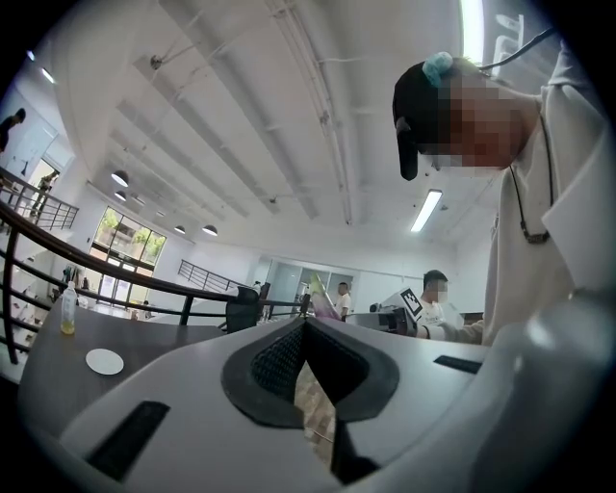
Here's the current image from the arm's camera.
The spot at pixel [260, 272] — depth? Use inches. 210.3 in
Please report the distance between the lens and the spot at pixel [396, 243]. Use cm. 336.2 cm
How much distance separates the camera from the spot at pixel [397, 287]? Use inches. 118.7 in
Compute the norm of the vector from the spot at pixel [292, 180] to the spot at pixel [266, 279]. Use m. 3.842 m
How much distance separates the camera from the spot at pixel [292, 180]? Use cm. 307.9 cm
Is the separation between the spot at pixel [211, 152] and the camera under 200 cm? no
